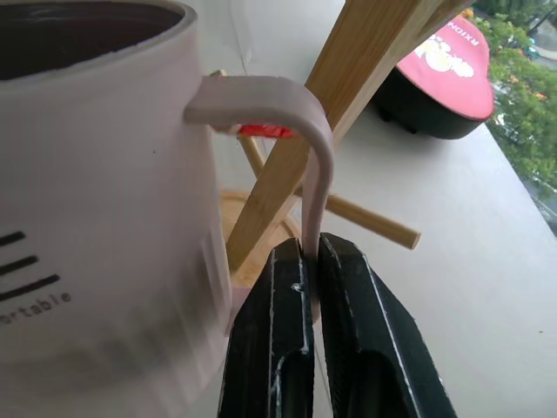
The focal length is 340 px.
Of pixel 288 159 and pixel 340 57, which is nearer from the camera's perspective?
pixel 340 57

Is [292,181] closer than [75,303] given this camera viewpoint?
No

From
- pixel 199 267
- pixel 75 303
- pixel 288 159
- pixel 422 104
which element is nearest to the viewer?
pixel 75 303

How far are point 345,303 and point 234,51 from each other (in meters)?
0.422

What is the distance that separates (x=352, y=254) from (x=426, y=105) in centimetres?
35.3

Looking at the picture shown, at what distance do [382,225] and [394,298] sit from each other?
0.269 ft

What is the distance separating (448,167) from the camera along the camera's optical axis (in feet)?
1.448

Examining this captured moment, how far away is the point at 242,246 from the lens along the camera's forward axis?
0.674 feet

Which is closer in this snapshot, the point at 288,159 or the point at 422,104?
the point at 288,159

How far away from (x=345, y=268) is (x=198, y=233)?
0.037m

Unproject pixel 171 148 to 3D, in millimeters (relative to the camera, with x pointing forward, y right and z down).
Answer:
(70, -21, -12)

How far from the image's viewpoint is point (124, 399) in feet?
0.311

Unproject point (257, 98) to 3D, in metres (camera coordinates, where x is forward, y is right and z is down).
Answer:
(0.068, -0.003, -0.022)

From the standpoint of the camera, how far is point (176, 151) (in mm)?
71

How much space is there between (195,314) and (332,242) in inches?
1.79

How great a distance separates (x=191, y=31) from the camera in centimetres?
6.7

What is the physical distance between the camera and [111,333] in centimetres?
8.0

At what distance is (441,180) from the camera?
1.386 feet

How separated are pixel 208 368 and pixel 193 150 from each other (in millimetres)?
74

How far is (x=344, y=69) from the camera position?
0.355 feet

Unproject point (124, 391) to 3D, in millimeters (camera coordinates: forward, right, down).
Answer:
(94, -41, 51)

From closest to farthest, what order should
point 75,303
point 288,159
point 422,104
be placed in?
point 75,303 → point 288,159 → point 422,104

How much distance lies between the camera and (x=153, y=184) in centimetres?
7.0
